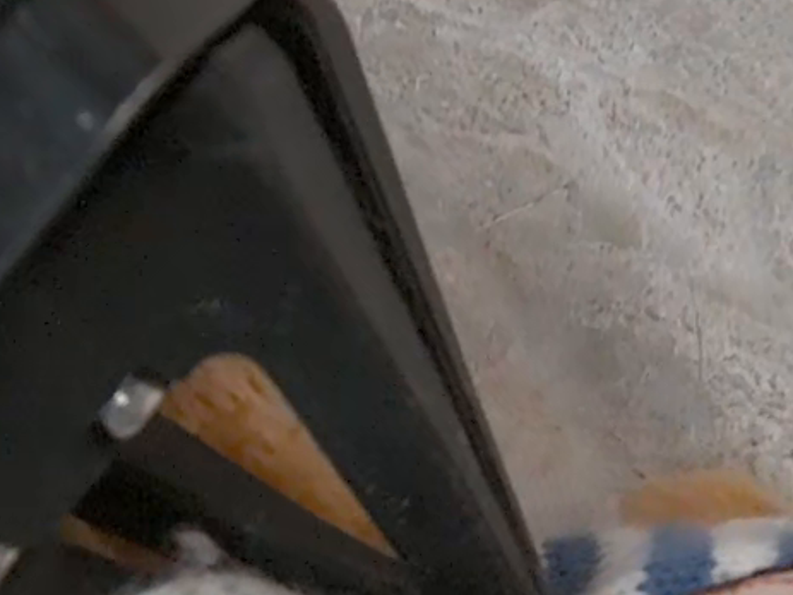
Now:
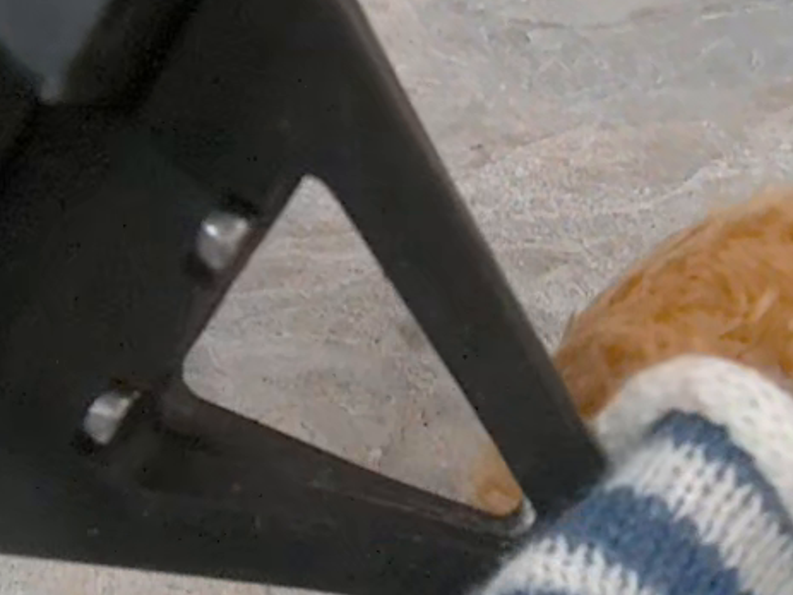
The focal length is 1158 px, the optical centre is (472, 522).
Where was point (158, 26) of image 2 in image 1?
moved
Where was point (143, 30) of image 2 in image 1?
moved
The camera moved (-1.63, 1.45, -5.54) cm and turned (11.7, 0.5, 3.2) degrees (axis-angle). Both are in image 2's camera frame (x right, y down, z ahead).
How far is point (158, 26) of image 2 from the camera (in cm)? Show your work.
Match in image 1: it moved, so can't triangulate
Depth by eye ~ 9.8 cm
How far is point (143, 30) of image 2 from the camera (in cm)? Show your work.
Match in image 1: it moved, so can't triangulate
Depth by eye ~ 9.4 cm
